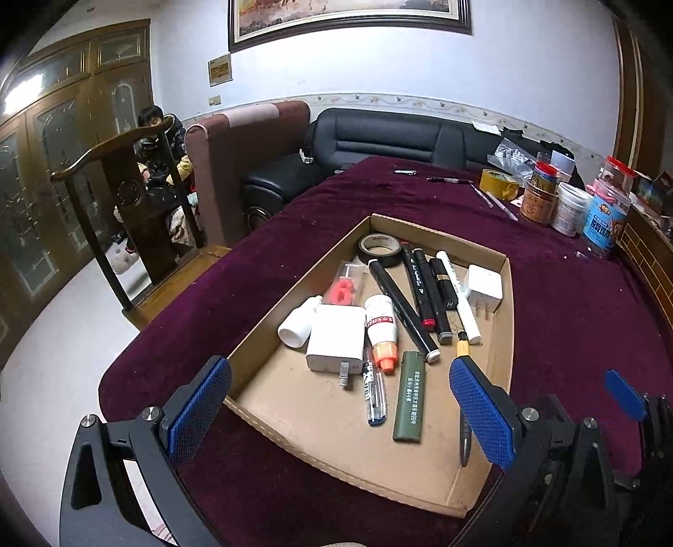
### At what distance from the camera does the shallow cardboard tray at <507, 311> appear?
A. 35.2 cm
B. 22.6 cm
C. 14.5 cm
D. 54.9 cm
B

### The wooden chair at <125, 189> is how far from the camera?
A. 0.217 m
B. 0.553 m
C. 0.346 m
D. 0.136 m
B

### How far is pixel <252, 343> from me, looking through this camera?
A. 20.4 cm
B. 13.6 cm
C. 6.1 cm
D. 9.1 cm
A

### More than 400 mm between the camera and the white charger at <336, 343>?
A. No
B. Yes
A

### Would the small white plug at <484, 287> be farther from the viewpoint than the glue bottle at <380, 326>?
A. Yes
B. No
A

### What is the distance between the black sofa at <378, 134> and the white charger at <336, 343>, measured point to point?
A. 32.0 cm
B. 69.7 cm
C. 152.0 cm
C

